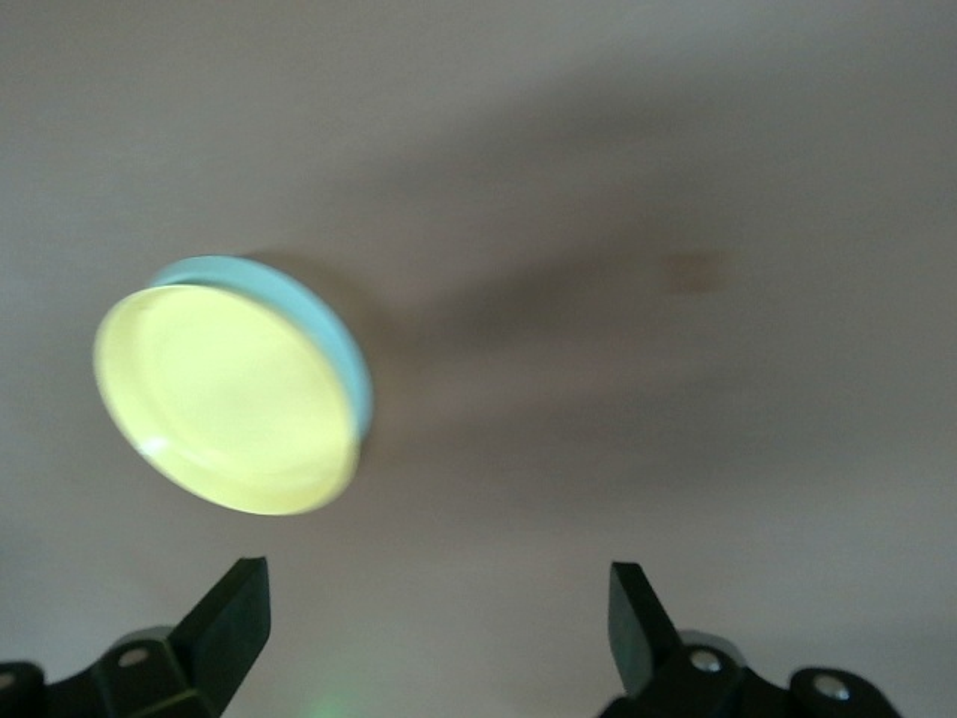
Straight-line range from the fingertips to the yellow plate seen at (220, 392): 30.4 centimeters.
